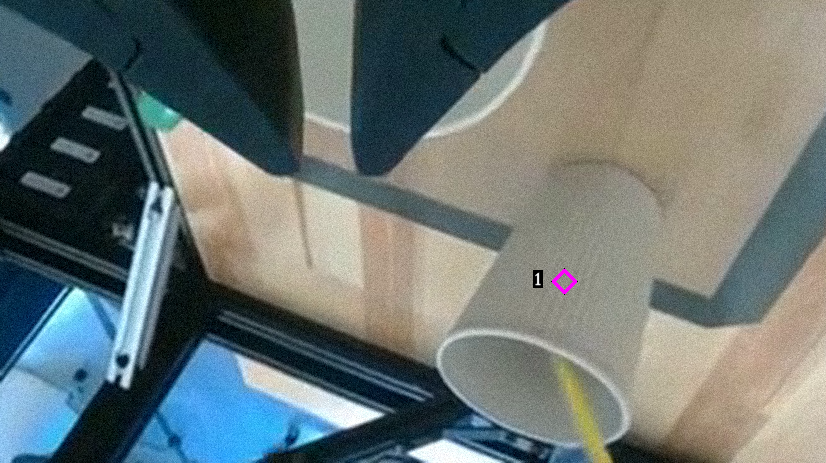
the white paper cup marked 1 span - 12.8 centimetres
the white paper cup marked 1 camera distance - 33.9 centimetres
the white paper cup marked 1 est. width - 7.3 centimetres
